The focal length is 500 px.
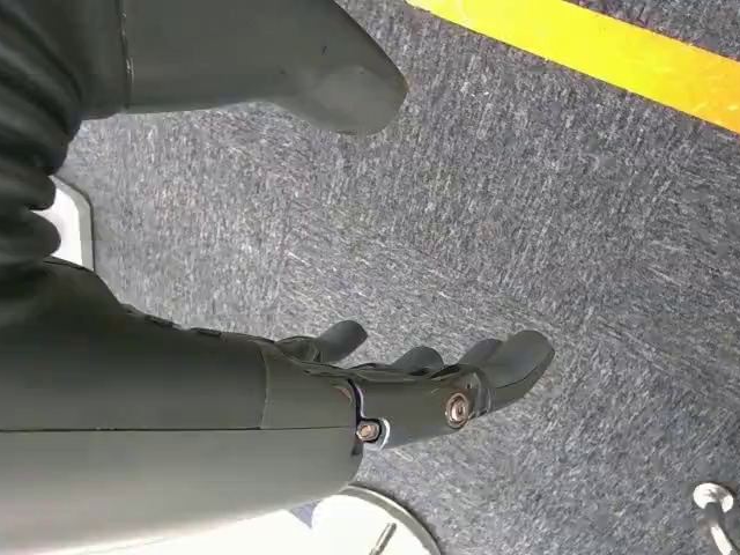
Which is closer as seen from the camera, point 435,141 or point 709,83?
point 709,83

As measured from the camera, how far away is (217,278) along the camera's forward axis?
3.201ft

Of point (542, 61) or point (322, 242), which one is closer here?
point (542, 61)

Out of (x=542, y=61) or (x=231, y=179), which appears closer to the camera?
(x=542, y=61)

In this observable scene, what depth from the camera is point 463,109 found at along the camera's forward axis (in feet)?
1.99

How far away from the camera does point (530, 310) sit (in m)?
0.67

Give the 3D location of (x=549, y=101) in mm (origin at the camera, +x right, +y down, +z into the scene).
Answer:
(204, -200, 551)

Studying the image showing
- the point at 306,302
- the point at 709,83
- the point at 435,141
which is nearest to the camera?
the point at 709,83

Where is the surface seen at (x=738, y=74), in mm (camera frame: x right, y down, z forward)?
(357, -197, 453)

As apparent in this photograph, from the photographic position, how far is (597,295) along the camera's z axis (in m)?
0.61

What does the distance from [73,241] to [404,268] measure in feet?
2.57

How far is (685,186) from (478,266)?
269 mm

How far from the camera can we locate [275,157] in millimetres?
787

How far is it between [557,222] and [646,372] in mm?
232

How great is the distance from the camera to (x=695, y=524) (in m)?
0.67

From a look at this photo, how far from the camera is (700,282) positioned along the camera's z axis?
0.54 meters

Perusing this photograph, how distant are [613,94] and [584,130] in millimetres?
47

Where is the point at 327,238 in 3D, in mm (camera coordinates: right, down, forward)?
(-64, -61, 799)

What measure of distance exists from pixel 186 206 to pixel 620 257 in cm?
73.1

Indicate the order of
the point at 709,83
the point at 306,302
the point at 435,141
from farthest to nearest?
the point at 306,302 → the point at 435,141 → the point at 709,83

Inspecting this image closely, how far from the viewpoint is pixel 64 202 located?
3.562 feet

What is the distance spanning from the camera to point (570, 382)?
0.68 metres

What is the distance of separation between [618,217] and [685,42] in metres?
0.19
